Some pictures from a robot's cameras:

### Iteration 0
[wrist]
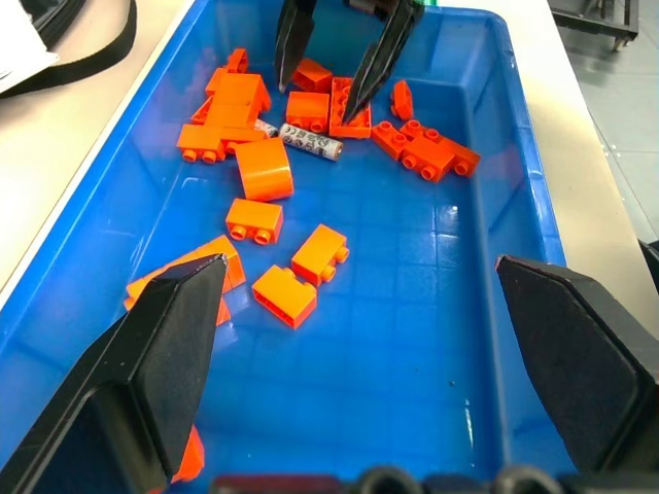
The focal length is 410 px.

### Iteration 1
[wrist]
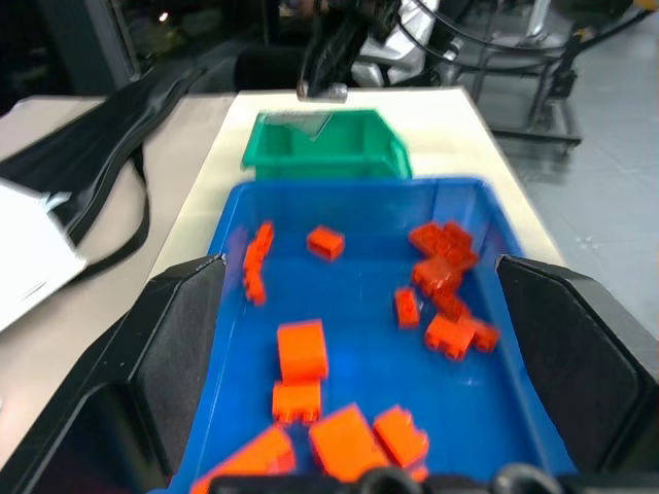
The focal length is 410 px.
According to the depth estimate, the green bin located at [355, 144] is forty-seven centimetres from the camera.
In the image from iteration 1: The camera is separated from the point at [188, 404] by eight centimetres.
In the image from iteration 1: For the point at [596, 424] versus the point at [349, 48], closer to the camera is the point at [596, 424].
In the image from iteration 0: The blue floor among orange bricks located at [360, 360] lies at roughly twenty centimetres from the camera.
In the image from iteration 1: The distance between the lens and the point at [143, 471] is seven centimetres.
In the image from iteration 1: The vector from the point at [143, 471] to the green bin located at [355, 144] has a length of forty-three centimetres.
